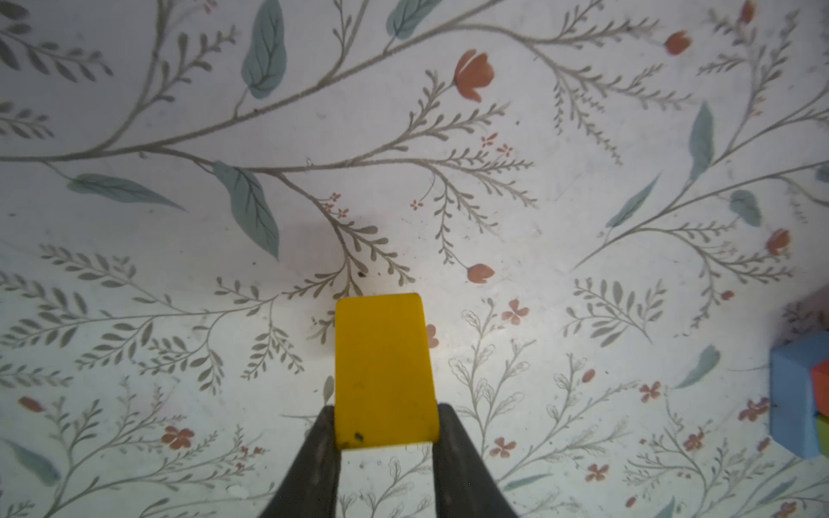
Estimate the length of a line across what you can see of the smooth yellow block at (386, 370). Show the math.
Physical size ~ 2.9 cm
Opposite edges: (335, 374), (430, 367)
Size in the image = sqrt((430 - 335)**2 + (374 - 367)**2) = 95 px
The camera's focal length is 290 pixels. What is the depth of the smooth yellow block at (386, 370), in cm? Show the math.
Distance from the camera = focal length * physical size / size in the image = 290 * 2.9 / 95 = 8.9 cm
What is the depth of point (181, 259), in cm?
12.0
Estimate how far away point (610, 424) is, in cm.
15.9
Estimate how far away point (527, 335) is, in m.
0.141
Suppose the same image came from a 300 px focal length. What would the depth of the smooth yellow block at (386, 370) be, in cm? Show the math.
Distance from the camera = focal length * physical size / size in the image = 300 * 2.9 / 95 = 9.2 cm
